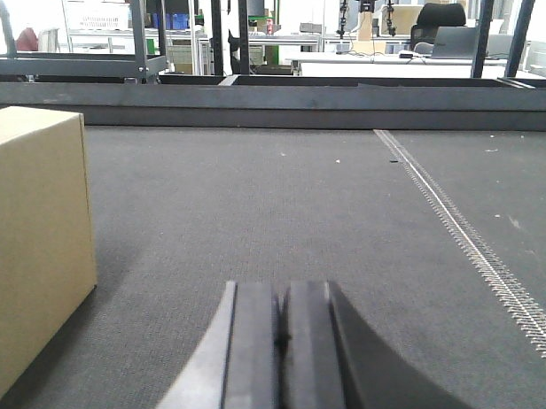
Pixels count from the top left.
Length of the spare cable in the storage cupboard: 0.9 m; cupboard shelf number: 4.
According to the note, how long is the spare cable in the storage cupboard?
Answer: 0.9 m
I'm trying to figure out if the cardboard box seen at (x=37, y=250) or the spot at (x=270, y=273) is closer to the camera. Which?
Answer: cardboard box seen at (x=37, y=250)
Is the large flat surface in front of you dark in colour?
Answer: Yes, it's dark grey.
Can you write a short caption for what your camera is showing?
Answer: A robot's gripper reaches over a dark conveyor belt in a workshop.
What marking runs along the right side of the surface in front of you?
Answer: A light, zipper-like seam
